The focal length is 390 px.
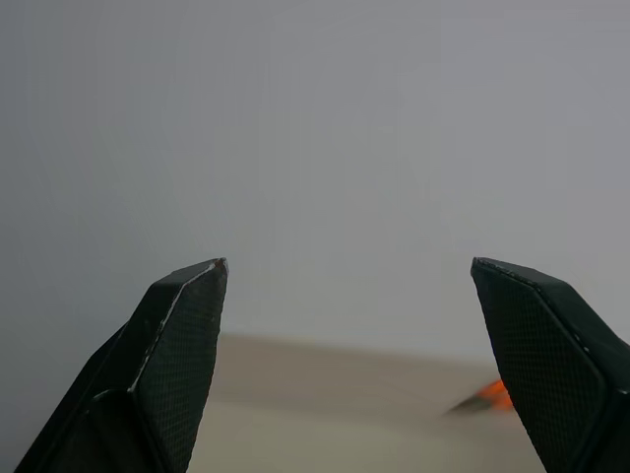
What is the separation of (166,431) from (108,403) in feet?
0.045

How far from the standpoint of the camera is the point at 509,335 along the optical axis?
8.5 cm

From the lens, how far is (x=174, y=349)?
2.72 inches

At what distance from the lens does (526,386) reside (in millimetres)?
78

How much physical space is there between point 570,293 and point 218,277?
77 millimetres

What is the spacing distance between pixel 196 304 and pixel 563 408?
71 mm

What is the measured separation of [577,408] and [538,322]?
0.051 feet

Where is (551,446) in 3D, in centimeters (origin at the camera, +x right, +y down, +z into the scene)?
(4.3, 3.8, 6.9)

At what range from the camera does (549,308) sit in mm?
71

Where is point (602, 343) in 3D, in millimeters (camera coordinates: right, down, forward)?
(46, 17, 62)

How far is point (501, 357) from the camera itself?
0.089m

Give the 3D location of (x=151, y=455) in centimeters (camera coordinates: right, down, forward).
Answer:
(-2.7, 3.5, 6.2)

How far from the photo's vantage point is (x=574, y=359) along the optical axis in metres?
0.063

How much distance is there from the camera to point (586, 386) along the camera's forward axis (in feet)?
0.199

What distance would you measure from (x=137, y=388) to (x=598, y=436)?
2.77 inches

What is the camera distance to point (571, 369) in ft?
0.210

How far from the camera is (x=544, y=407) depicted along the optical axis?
72 mm
